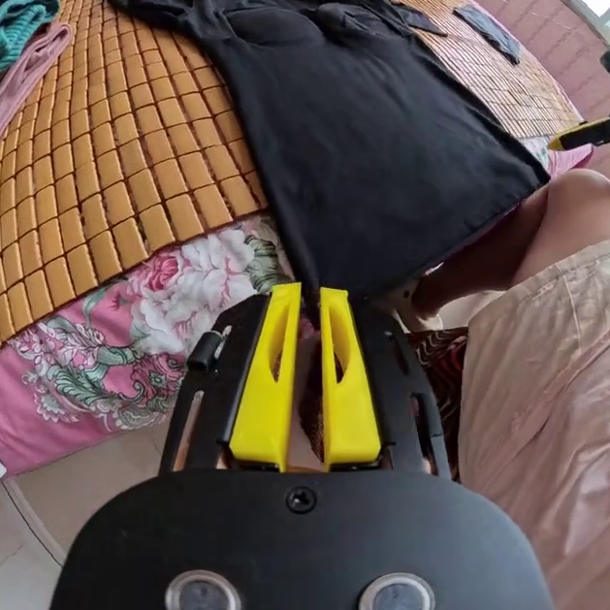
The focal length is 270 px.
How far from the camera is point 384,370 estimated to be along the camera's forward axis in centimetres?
8.2

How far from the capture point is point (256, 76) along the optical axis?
206 mm

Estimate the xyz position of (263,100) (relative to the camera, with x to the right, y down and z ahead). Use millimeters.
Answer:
(-39, -186, 206)

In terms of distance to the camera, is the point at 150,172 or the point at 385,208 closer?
the point at 150,172

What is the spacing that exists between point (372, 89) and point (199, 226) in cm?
24.3

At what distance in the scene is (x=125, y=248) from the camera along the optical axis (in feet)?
0.554

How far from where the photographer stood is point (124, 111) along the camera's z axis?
178 mm

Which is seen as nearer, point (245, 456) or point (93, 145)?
point (245, 456)

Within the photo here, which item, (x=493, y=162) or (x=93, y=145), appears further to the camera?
(x=493, y=162)

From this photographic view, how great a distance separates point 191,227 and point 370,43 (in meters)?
0.339

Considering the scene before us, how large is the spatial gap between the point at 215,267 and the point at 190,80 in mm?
195

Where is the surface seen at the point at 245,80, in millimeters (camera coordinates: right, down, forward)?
(-58, -212, 202)

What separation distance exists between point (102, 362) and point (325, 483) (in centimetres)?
18.5

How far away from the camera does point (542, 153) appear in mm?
337

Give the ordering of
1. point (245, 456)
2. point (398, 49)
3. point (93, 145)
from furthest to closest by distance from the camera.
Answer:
point (398, 49) → point (93, 145) → point (245, 456)

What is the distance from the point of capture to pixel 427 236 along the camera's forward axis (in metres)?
0.239

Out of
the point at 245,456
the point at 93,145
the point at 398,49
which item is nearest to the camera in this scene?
the point at 245,456

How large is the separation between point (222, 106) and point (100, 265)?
0.570 ft

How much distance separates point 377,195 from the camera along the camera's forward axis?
0.735 feet

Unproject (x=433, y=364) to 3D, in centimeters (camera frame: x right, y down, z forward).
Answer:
(14.0, 6.7, 28.0)

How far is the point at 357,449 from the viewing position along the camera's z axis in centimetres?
6.3

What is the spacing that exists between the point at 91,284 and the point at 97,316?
23 millimetres

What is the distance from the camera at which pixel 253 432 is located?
67 mm
